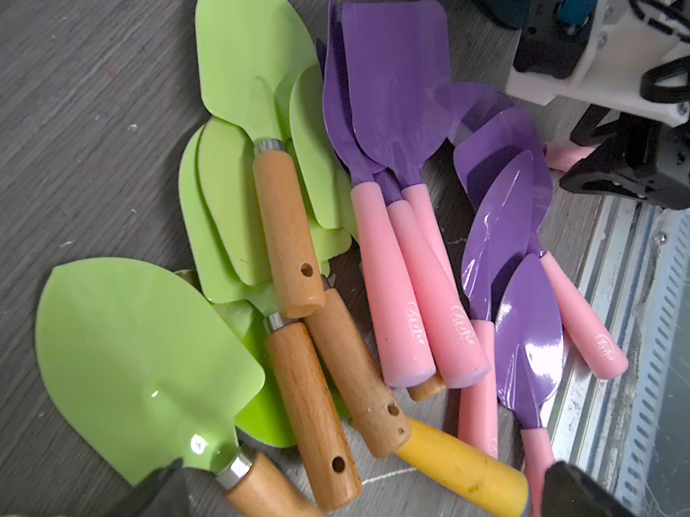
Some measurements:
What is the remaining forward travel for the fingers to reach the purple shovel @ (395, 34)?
19.8 centimeters
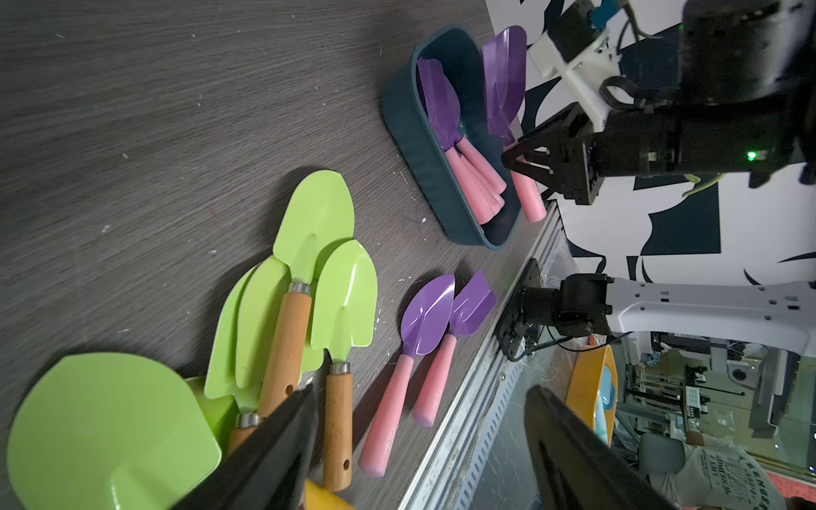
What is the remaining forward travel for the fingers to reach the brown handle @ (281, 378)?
7.1 centimeters
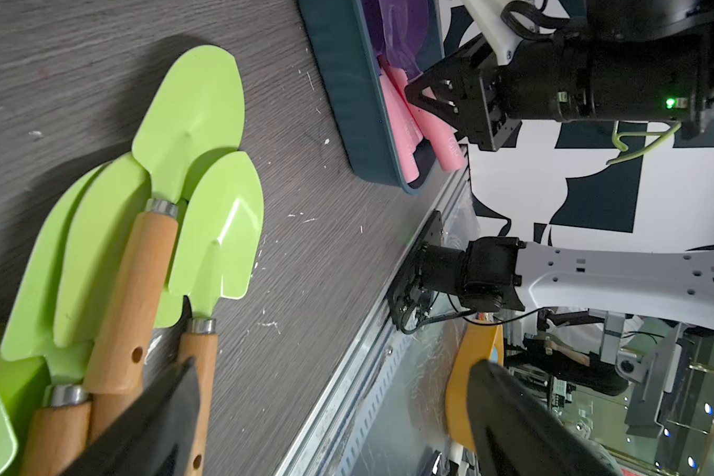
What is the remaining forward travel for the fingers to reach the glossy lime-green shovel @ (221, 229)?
13.7 centimeters
